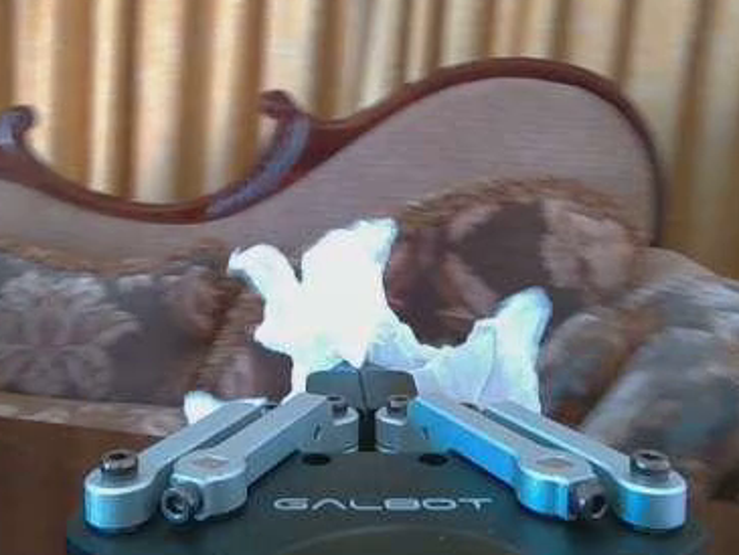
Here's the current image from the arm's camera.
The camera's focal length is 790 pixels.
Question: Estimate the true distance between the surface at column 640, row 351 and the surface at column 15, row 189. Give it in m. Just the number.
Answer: 1.28

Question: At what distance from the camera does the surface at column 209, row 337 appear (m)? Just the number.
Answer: 1.48

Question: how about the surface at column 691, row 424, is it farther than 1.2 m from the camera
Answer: Nope

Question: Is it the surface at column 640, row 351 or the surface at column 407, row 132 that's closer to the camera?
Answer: surface at column 640, row 351

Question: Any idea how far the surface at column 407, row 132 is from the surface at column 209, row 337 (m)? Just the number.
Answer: 0.57

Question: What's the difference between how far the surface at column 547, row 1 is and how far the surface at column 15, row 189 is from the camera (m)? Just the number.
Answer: 0.47

